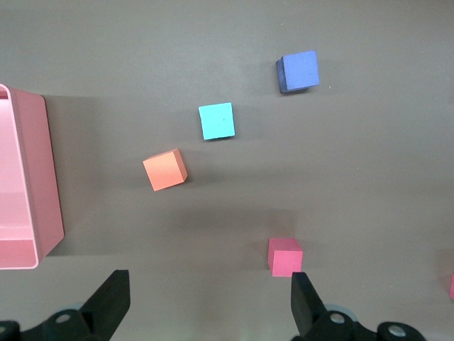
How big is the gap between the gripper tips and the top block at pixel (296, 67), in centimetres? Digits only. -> 41.7
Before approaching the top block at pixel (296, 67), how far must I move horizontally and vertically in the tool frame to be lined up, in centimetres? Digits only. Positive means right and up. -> (12.7, 21.7)
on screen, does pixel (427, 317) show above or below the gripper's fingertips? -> below
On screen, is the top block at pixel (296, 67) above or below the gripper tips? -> above
